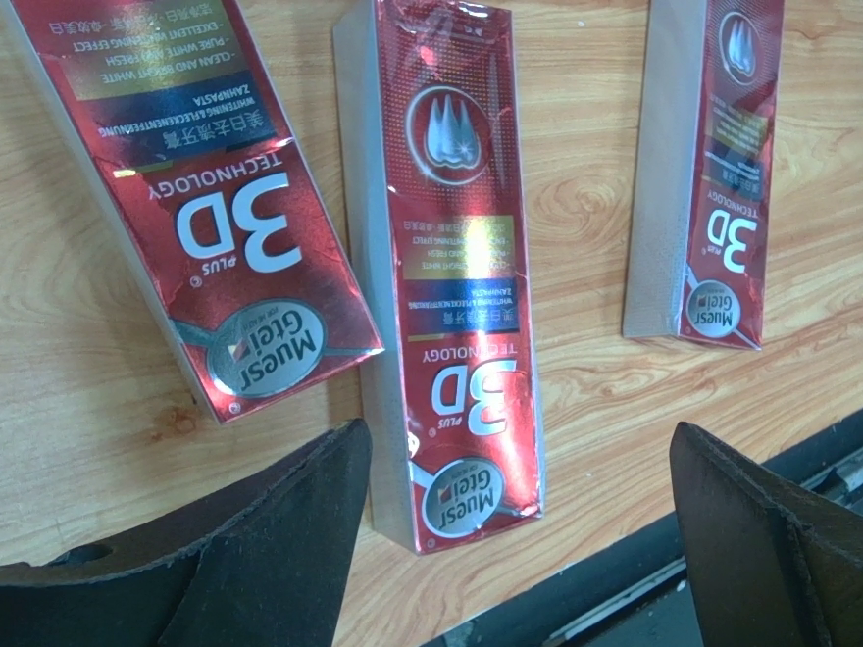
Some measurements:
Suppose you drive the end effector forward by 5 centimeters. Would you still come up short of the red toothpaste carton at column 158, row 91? yes
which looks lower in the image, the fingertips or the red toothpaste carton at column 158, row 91 the fingertips
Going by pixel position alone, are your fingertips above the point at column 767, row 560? yes
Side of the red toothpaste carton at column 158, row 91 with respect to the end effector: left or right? left
